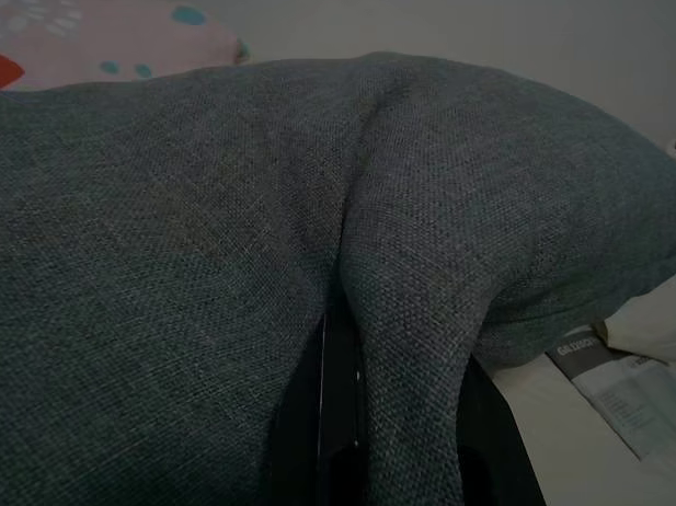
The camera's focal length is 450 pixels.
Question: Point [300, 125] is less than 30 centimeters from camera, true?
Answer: Yes.

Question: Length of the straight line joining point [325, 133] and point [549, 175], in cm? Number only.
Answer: 5.9

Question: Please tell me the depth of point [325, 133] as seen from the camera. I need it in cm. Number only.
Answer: 12.3

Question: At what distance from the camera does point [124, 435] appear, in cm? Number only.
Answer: 6.9

